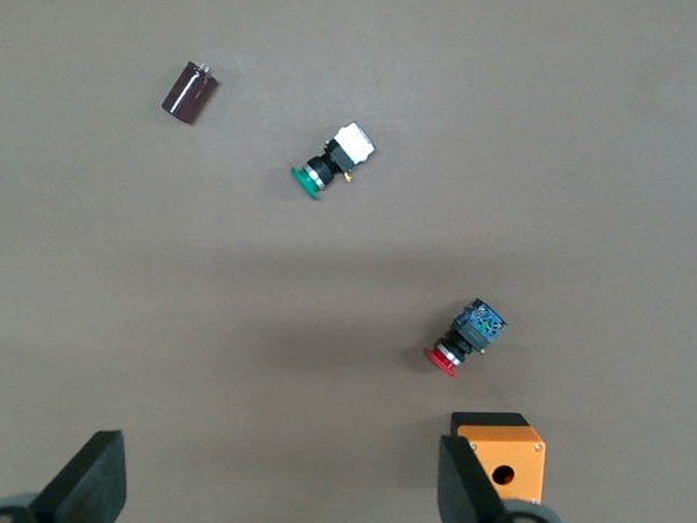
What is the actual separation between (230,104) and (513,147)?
282 millimetres

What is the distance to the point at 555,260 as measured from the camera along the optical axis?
555 mm

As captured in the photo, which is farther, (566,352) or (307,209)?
(566,352)

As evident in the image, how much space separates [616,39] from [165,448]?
0.62m

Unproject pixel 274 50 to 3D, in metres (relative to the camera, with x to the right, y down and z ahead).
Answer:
(-0.072, -0.204, 0.509)

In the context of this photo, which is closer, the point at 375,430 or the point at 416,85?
the point at 416,85

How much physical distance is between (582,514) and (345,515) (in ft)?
0.86

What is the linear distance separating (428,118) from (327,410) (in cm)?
32.0

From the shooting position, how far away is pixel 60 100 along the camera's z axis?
0.51m

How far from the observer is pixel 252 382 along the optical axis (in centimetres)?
56.7

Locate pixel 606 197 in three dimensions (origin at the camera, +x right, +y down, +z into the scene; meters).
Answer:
(0.258, -0.065, 0.546)

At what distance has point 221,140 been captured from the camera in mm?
522

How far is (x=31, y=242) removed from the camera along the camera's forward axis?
20.98 inches

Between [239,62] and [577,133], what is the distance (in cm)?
33.8

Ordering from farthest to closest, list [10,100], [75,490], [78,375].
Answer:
1. [78,375]
2. [10,100]
3. [75,490]

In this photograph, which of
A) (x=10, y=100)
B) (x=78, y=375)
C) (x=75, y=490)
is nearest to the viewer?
(x=75, y=490)

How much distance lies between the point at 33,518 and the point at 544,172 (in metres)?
0.52

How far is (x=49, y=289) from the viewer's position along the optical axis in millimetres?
542

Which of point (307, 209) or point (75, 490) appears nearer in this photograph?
point (75, 490)

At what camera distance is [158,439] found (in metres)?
0.57

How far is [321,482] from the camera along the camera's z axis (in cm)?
59.0

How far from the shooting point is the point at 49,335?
0.55 meters

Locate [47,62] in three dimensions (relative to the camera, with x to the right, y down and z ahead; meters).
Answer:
(-0.295, -0.195, 0.503)
